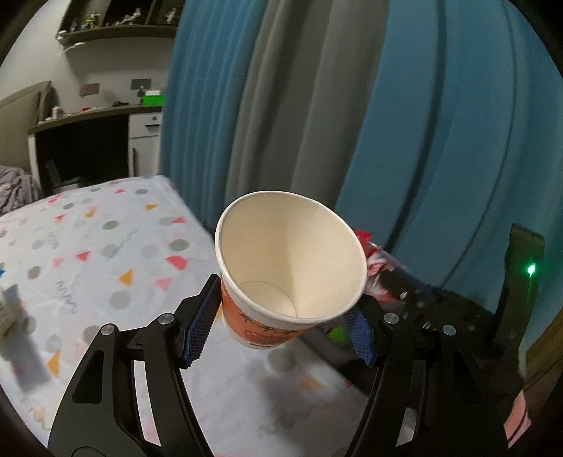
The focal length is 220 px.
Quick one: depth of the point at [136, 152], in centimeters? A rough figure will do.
105 cm
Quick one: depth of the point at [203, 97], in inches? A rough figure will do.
23 in
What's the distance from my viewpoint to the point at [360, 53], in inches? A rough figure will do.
11 in
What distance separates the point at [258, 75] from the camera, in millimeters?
377 mm
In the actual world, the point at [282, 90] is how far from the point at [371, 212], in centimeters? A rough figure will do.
30 cm
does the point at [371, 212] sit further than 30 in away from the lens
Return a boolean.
false
